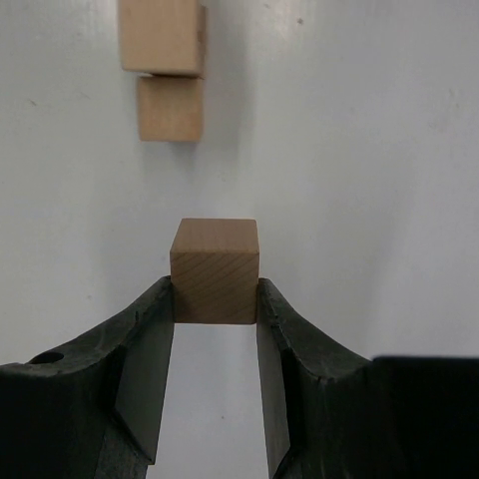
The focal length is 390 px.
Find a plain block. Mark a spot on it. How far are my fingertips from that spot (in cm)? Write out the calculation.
Where the fingertips would meet: at (215, 286), depth ≈ 14.9 cm
Plain block: at (160, 35), depth ≈ 14.8 cm
Forward = object depth - fingertip depth = 14.8 - 14.9 = -0.1 cm
Right of the fingertips ≈ -2.1 cm
Down from the fingertips ≈ -9.5 cm
Total distance = √(forward² + right² + down²) = √((-0.1)² + (-2.1)² + (-9.5)²) = 9.7 cm
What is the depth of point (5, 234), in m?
0.287
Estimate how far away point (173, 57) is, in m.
0.151
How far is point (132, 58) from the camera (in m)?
0.151
